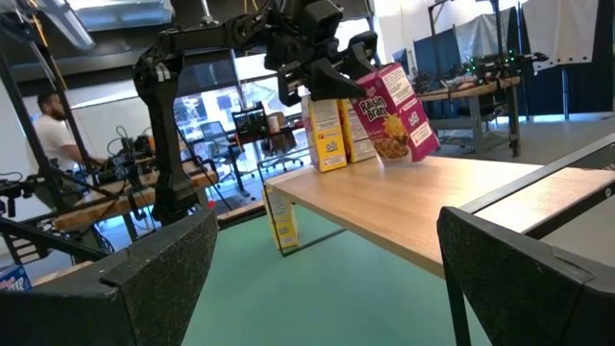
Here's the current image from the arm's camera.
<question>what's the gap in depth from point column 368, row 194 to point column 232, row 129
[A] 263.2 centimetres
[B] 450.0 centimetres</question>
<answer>B</answer>
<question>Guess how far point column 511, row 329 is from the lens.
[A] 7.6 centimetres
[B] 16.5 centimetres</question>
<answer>A</answer>
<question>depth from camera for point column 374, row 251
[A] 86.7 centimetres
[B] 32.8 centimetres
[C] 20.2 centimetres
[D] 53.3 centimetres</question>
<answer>D</answer>
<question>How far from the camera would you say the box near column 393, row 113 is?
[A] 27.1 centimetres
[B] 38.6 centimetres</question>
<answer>B</answer>
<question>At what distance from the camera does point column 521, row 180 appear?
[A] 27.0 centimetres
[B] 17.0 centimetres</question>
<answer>A</answer>
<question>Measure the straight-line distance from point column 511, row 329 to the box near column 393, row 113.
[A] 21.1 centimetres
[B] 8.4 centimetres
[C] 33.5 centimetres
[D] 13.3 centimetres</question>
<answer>C</answer>
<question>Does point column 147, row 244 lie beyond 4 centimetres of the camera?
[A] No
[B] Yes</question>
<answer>B</answer>
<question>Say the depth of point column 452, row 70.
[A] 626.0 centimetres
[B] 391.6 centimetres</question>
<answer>B</answer>
